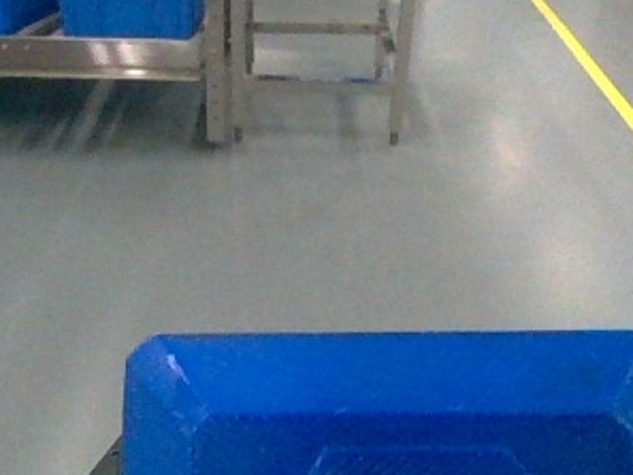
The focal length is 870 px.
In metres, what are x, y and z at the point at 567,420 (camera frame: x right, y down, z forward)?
(0.019, 0.014, 0.066)

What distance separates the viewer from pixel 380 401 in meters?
0.066

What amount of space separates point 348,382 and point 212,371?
0.035ft

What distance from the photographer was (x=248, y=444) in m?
0.063

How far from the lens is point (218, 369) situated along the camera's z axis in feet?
0.218

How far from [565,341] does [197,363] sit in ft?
0.102

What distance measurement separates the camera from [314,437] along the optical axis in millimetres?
64

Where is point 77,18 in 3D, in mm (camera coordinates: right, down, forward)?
(-611, -563, 2203)

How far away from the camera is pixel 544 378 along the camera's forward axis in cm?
6.8

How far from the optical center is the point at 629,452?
66mm

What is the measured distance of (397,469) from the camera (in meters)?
0.064

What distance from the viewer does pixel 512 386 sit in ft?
0.220

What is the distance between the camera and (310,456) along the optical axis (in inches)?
2.52

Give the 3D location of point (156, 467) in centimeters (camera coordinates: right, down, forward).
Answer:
(-1.2, 1.8, 6.6)
